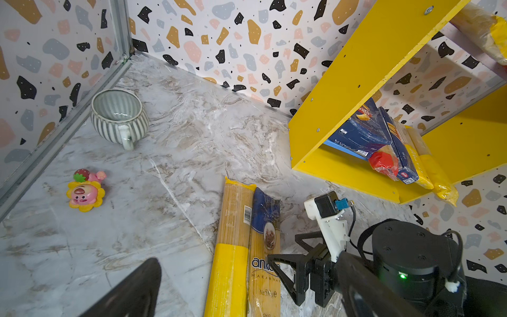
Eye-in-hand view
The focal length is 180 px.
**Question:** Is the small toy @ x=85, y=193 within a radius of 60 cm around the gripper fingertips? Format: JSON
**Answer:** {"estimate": true}

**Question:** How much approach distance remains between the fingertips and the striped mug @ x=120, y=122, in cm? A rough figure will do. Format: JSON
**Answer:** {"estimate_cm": 29}

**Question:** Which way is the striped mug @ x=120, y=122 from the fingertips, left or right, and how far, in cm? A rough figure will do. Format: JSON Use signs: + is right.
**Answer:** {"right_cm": -25}

